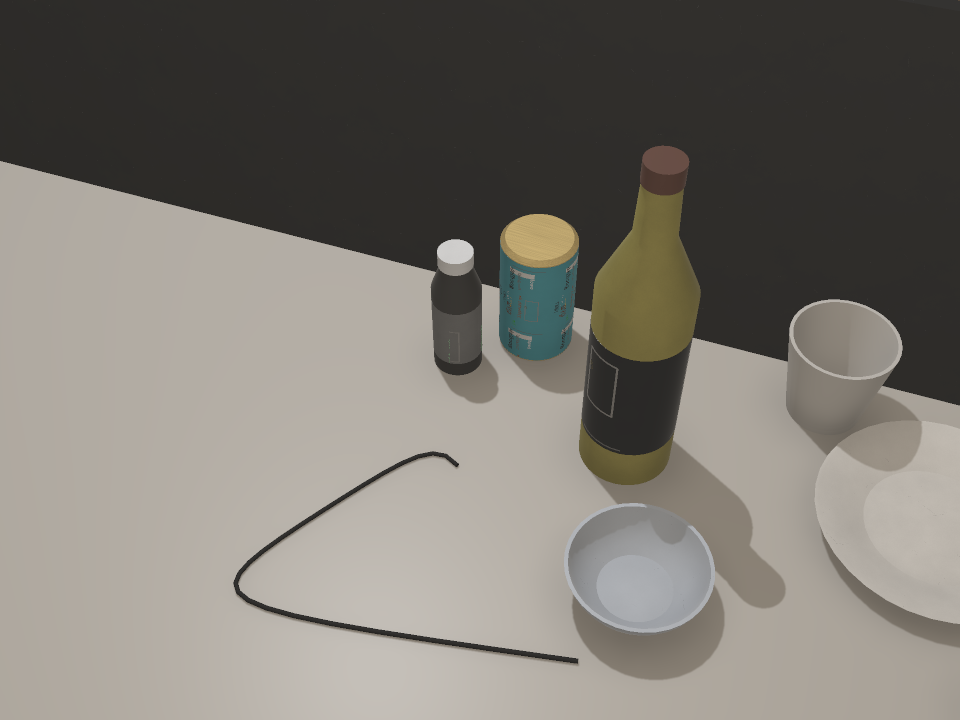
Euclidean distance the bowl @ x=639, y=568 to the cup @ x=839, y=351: 0.271 m.
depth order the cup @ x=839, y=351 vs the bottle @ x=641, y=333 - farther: The cup.
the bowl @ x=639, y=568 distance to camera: 0.876 m.
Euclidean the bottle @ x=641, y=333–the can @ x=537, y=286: 0.169 m.
